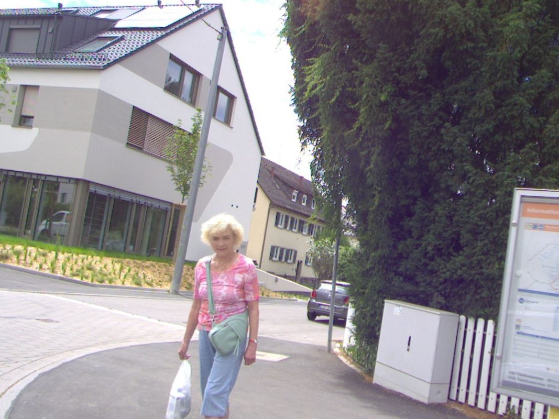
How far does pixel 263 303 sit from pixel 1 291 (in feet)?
32.5

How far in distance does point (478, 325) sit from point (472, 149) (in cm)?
209

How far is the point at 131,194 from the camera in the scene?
2392cm

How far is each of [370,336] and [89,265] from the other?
12.0 m

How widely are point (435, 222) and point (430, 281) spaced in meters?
0.76

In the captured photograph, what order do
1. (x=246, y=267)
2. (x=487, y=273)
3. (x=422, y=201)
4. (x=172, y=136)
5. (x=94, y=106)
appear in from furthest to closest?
(x=172, y=136) > (x=94, y=106) > (x=422, y=201) > (x=487, y=273) > (x=246, y=267)

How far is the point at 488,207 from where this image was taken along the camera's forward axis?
18.9 ft

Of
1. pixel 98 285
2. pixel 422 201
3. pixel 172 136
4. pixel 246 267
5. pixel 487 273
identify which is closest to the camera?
pixel 246 267

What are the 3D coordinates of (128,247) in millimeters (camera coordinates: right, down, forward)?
(-6591, 1693, 24127)

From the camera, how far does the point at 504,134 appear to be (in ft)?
19.5

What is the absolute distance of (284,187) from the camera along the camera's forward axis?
169ft

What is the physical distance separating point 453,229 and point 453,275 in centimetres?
57

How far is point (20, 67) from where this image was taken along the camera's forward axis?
23.8 m

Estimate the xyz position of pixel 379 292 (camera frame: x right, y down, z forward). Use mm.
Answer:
(1517, 1212, 7666)

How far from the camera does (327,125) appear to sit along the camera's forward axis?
706 cm

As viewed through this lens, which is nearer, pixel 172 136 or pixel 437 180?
pixel 437 180

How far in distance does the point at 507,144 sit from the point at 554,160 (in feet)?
1.85

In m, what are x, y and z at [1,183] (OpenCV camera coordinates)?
(-11.48, -1.00, 23.79)

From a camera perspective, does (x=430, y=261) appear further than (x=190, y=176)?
No

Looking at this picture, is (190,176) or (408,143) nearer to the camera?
(408,143)

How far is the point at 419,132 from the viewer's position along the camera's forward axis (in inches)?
252

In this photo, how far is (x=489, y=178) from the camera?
5.83m

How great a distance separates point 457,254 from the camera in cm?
662
